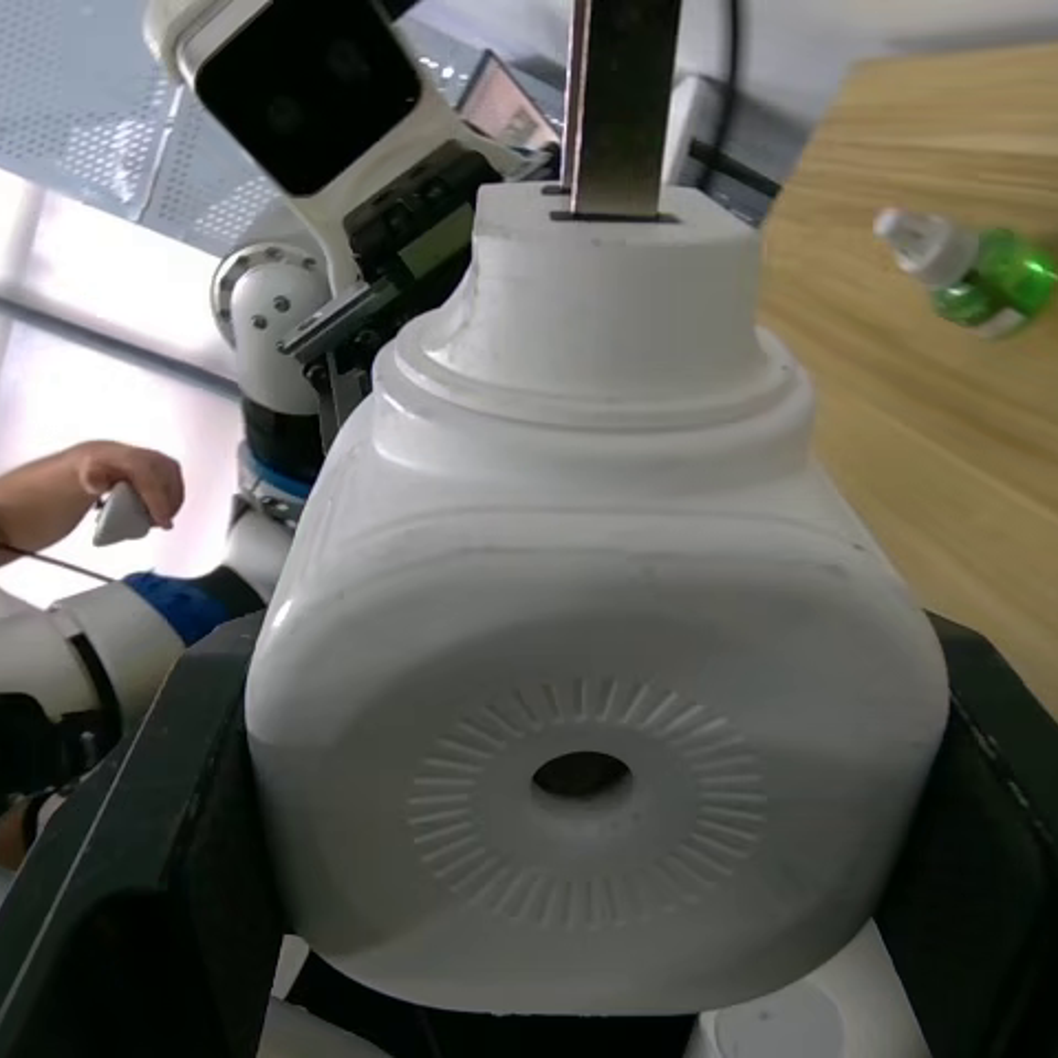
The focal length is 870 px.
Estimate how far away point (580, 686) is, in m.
0.065
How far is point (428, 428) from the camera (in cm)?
6.9
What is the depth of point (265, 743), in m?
0.068
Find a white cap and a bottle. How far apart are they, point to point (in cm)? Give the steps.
White cap: at (937, 252), depth ≈ 37.7 cm
Bottle: at (992, 281), depth ≈ 38.2 cm
Offset in the image plane ≈ 3.0 cm
Depth offset = 38.2 - 37.7 = 0.5 cm
Total distance = √(offset in the image plane² + depth offset²) = √(3.0² + 0.5²) = 3.0 cm
